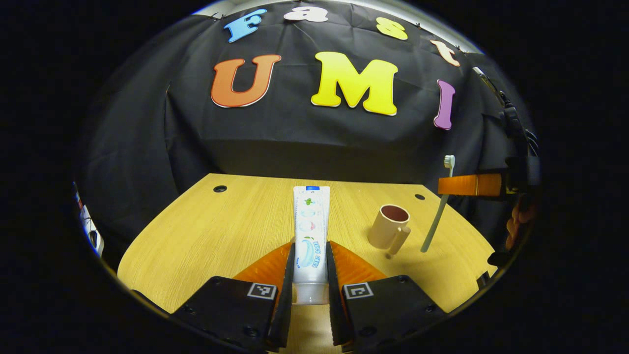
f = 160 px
Where along the depth axis is pixel (243, 85), counting from the camera?
[A] 288 mm
[B] 1274 mm
[C] 473 mm
[D] 777 mm
C
Where along the depth axis is pixel (217, 188), counting from the camera?
[A] 221 mm
[B] 464 mm
B
Where along the depth axis is pixel (365, 90), counting from the camera?
[A] 233 mm
[B] 1061 mm
[C] 109 mm
[D] 498 mm
D
Where along the depth axis is pixel (194, 113), counting from the camera?
[A] 454 mm
[B] 762 mm
[C] 271 mm
A
Where along the depth axis is pixel (384, 106), counting from the camera?
[A] 517 mm
[B] 307 mm
[C] 183 mm
A
Where along the depth axis is pixel (368, 269), counting from the camera?
[A] 11 mm
[B] 44 mm
[C] 88 mm
[D] 22 mm
C
How much distance separates the camera from pixel (191, 143)?
[A] 1244 mm
[B] 323 mm
[C] 507 mm
[D] 794 mm
C
